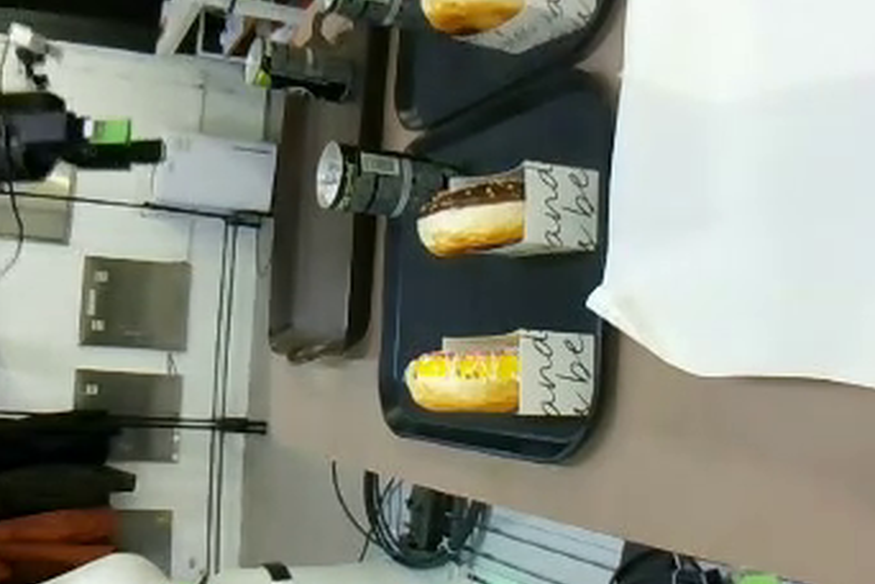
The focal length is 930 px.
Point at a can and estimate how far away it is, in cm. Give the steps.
Location: (356, 180)
Edges: (376, 214), (387, 151)
Apparent size = sqrt((387 - 376)^2 + (214 - 151)^2) = 64 px
Actual size: about 4.7 cm
Distance from the camera = focal length * actual size / apparent size = 930 * 4.7 / 64 = 68.3 cm
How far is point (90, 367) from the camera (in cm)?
362.7
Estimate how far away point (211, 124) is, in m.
3.790
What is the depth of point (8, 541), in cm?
342.6
